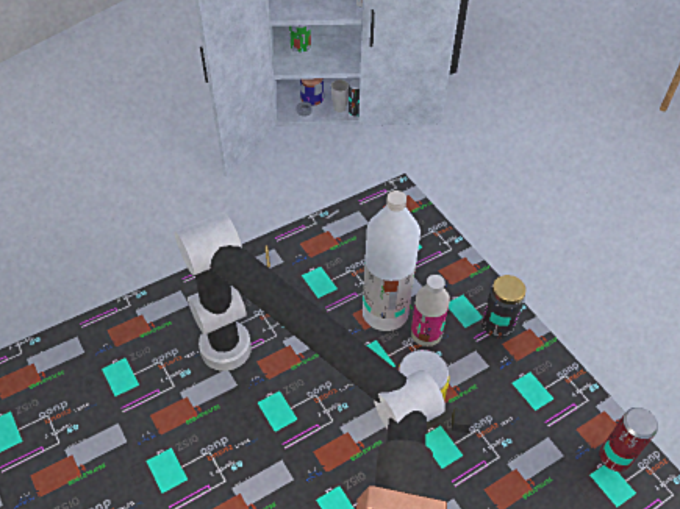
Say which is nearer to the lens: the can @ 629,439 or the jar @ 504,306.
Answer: Looks like the can.
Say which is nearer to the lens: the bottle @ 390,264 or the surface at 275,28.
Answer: Looks like the bottle @ 390,264.
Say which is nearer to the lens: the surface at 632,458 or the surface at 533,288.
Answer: Looks like the surface at 632,458.
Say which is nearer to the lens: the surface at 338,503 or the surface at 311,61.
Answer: Looks like the surface at 338,503.
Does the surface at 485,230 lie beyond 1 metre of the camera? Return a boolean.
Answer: true
